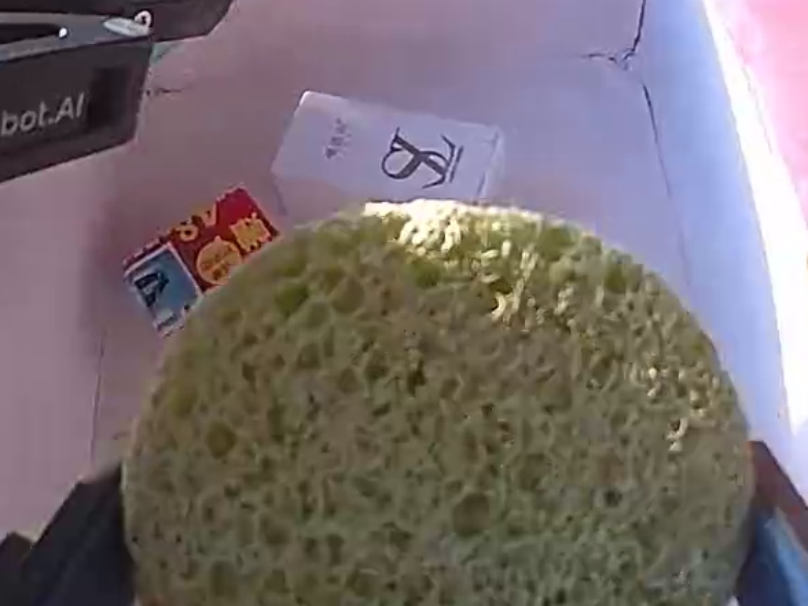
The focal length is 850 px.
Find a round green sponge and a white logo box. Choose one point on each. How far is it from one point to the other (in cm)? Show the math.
Round green sponge: at (432, 489), depth ≈ 9.5 cm
White logo box: at (392, 154), depth ≈ 32.0 cm
Difference in the image plane ≈ 5.8 cm
Depth difference = 32.0 − 9.5 = 22.5 cm
Total distance = √(difference in the image plane² + depth difference²) = √(5.8² + 22.5²) = 23.2 cm
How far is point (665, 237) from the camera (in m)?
0.33
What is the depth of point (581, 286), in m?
0.10
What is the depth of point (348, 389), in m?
0.10
